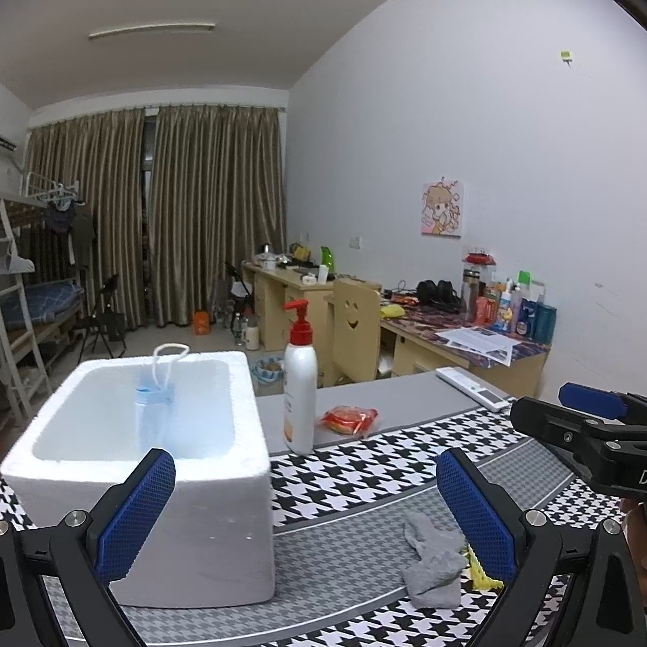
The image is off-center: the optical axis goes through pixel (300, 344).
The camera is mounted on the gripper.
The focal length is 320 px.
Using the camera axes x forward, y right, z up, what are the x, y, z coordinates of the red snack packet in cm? [45.1, 6.4, -8.9]
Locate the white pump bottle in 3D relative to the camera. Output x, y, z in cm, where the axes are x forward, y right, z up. [36.9, -0.5, -3.9]
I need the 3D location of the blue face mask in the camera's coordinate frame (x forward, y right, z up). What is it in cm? [26.7, -13.8, -5.0]
